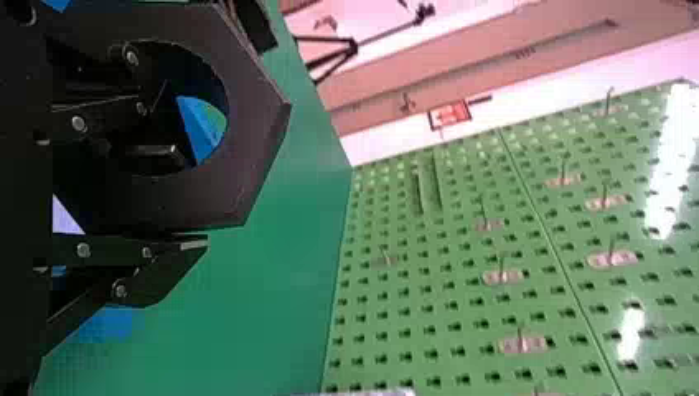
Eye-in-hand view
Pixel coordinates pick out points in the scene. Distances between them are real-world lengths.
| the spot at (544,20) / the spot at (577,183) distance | 1524 mm |
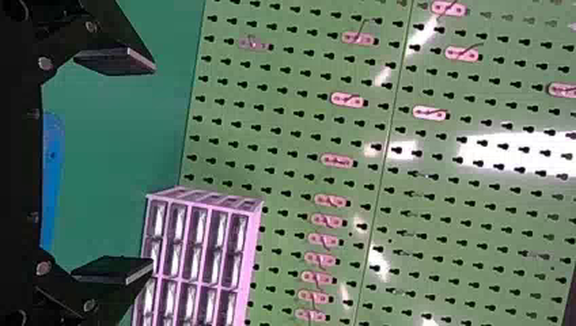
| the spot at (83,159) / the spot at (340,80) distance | 548 mm |
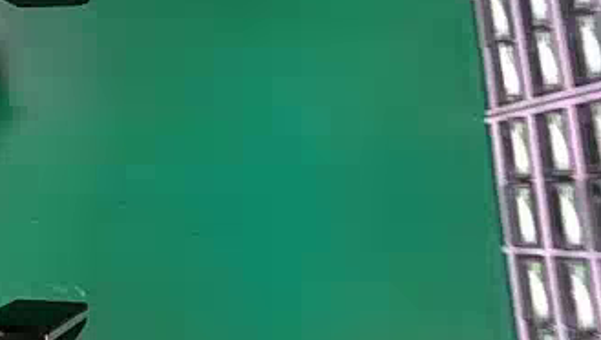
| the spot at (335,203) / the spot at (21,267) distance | 240 mm |
